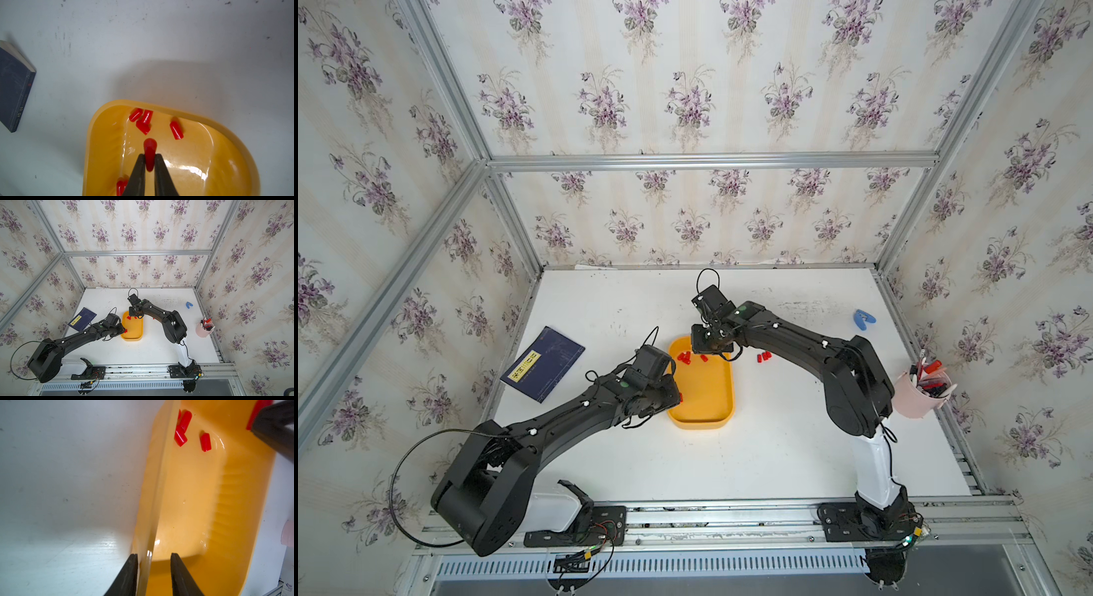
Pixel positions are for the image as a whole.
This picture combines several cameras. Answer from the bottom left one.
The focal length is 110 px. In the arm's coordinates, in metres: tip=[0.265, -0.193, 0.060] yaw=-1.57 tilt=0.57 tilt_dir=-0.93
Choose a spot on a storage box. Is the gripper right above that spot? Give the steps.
Storage box: at (186, 502)
Spot straight below the gripper: (137, 534)
Gap right in the image ≈ 0.077 m
Gap up in the image ≈ 0.033 m
Image right, in the arm's axes = (cos(yaw), sin(yaw)) = (cos(-1.57), sin(-1.57)) = (0.001, -1.000)
Image up, in the arm's axes = (-sin(yaw), cos(yaw)) = (1.000, 0.001)
Move = gap right × image right + gap up × image up = 0.077 × (0.001, -1.000) + 0.033 × (1.000, 0.001) = (0.033, -0.077) m
New position = tip + move = (0.265, -0.193) + (0.033, -0.077) = (0.298, -0.270) m
Length of the move = √(0.033² + (-0.077)²) = 0.084 m
Lined up (within 0.02 m)? 0.084 ≥ 0.02, so no
